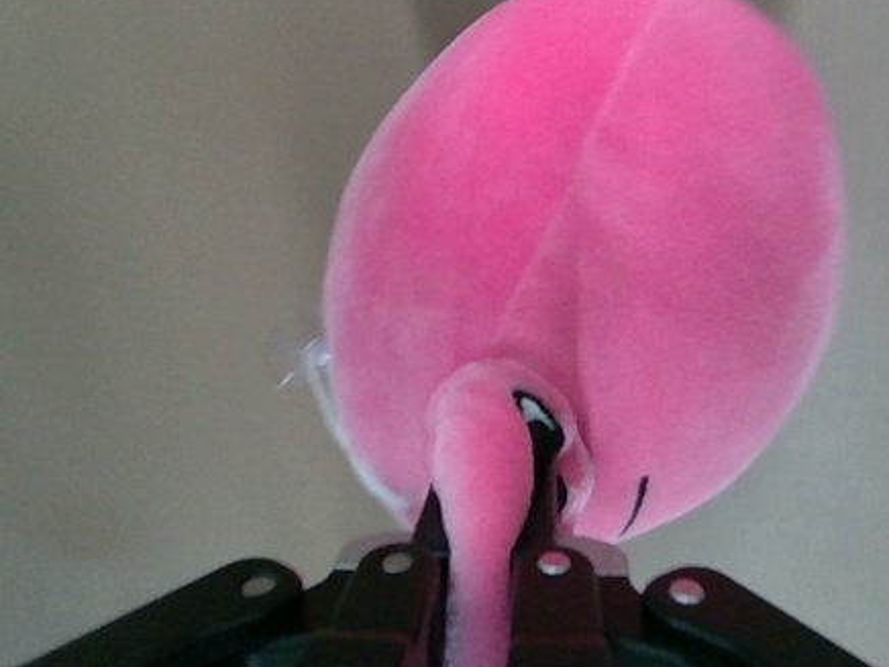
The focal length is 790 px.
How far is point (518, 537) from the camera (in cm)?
12.9
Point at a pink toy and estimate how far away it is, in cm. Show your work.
Pixel: (590, 223)
Opposite edges: (371, 488), (797, 52)
Apparent size = sqrt((797 - 371)^2 + (488 - 52)^2) = 610 px
Actual size ≈ 13.5 cm
Depth = focal length * actual size / apparent size = 790 * 13.5 / 610 = 17.5 cm
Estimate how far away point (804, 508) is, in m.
0.425
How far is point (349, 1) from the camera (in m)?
0.354
